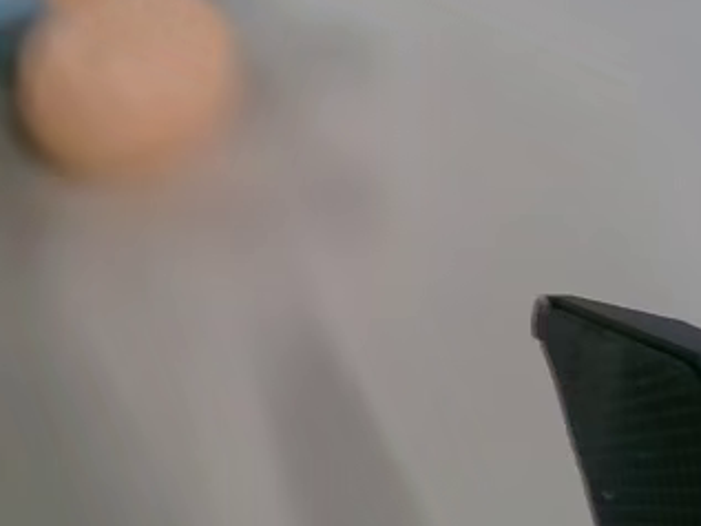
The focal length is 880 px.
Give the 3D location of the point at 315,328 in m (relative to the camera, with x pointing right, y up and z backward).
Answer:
(-0.007, -0.012, -0.170)

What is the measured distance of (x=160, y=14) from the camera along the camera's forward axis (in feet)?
0.63

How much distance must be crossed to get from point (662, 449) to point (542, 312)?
0.03 meters

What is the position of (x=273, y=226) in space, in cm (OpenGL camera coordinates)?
(-1.7, 0.8, -19.2)

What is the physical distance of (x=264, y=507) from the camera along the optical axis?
138 mm

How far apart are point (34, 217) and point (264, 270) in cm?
5.1

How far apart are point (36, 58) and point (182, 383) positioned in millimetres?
79

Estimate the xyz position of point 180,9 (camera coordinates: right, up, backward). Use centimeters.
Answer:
(-3.8, 5.7, -19.4)

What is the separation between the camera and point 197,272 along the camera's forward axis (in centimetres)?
17.6

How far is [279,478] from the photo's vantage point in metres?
0.14

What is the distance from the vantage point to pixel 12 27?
0.19 metres

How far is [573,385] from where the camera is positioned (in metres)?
0.10

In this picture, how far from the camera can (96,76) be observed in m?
0.18

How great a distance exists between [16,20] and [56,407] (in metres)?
0.09

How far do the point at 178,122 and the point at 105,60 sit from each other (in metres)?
0.02

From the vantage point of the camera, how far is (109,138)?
0.600 feet

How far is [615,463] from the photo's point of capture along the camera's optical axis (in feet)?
0.30

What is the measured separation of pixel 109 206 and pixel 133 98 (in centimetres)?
2.4
